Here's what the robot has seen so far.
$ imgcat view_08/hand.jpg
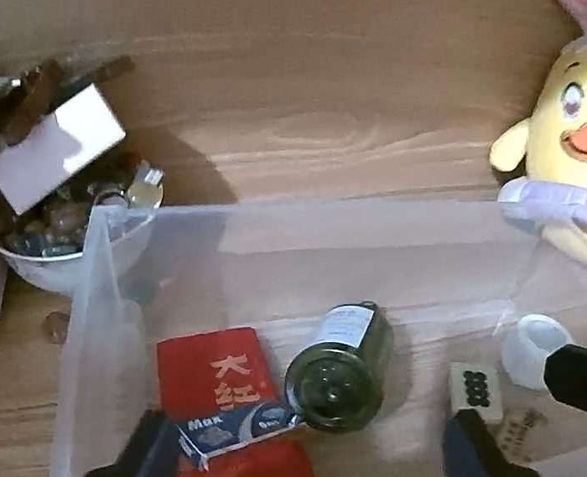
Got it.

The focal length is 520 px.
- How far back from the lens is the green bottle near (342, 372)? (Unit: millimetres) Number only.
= 198
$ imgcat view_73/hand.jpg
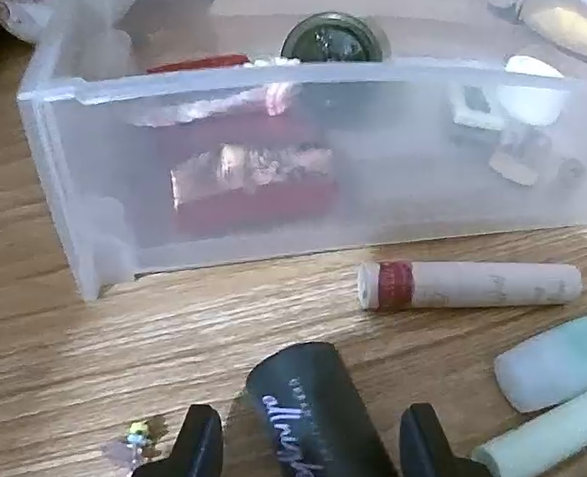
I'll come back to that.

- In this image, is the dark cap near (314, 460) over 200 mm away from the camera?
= Nope.
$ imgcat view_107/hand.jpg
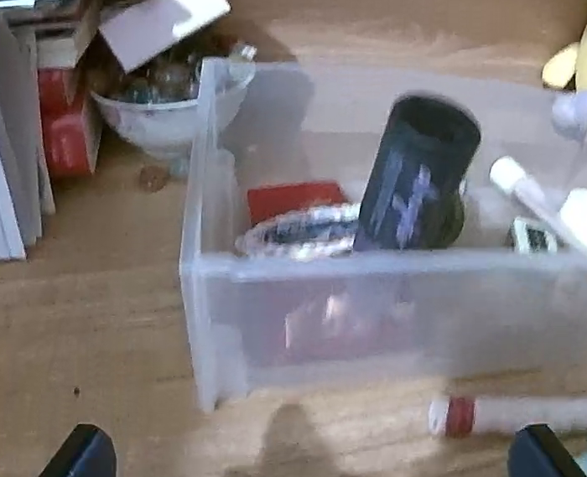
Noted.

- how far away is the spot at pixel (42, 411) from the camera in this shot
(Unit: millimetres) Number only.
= 184
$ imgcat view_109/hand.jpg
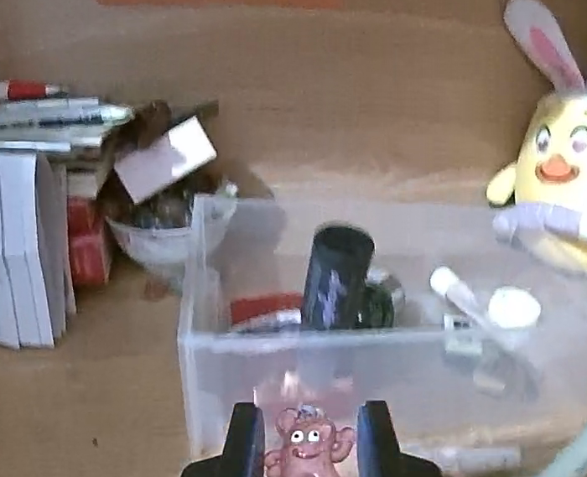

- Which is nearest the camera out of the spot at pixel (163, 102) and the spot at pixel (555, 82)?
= spot at pixel (163, 102)
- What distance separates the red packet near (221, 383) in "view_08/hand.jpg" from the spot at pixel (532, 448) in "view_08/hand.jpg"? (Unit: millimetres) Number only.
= 152
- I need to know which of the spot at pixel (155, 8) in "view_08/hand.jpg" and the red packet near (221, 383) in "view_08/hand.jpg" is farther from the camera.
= spot at pixel (155, 8) in "view_08/hand.jpg"
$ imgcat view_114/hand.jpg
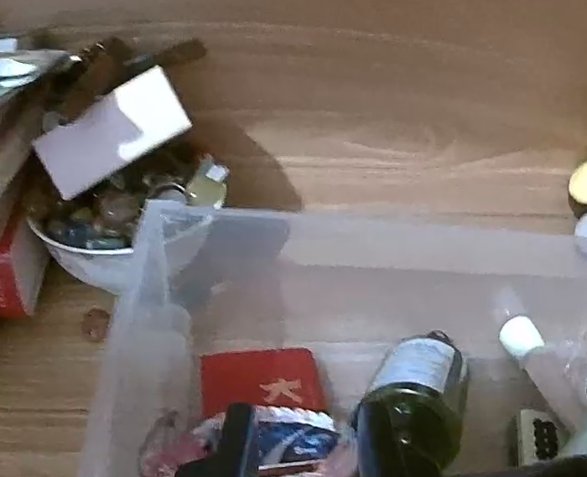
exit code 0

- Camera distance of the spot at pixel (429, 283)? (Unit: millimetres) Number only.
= 242
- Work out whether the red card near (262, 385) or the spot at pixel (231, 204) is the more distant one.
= spot at pixel (231, 204)
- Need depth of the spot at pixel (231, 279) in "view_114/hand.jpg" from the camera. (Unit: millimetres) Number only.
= 233
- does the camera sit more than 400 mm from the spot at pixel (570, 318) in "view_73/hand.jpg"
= Nope.
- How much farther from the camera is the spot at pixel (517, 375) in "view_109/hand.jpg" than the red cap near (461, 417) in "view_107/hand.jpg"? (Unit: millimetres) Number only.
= 74
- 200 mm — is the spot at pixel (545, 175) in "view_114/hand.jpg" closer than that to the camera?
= Nope.
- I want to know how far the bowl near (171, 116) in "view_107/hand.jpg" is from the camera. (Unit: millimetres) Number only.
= 282
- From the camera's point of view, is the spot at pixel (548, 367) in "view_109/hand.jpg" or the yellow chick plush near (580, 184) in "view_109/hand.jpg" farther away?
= yellow chick plush near (580, 184) in "view_109/hand.jpg"
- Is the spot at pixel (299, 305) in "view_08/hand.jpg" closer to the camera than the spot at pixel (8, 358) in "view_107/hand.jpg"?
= Nope.
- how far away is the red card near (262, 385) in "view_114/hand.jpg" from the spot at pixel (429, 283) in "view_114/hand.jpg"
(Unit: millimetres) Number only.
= 93
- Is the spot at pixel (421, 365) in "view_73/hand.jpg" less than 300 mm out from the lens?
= Yep.
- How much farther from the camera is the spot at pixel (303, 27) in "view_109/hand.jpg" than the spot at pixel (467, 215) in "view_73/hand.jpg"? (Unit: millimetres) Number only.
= 240
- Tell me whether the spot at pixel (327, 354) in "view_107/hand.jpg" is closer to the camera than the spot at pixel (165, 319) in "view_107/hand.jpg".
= Yep.
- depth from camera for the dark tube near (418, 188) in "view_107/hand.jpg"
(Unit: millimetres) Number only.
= 136
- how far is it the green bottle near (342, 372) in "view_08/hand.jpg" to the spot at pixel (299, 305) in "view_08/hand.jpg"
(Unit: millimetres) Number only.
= 90
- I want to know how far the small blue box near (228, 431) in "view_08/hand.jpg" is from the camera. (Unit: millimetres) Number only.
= 191
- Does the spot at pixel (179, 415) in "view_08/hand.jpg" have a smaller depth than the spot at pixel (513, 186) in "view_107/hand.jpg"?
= Yep.
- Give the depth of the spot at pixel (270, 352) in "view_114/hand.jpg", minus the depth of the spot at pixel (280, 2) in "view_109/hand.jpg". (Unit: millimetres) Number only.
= -164
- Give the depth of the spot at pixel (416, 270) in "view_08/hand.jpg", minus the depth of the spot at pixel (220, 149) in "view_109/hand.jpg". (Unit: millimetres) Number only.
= -165
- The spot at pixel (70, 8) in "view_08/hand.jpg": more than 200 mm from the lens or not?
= Yep.
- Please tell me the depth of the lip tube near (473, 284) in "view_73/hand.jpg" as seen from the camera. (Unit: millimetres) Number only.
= 163
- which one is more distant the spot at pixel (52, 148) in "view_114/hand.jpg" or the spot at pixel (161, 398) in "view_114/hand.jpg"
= spot at pixel (52, 148) in "view_114/hand.jpg"
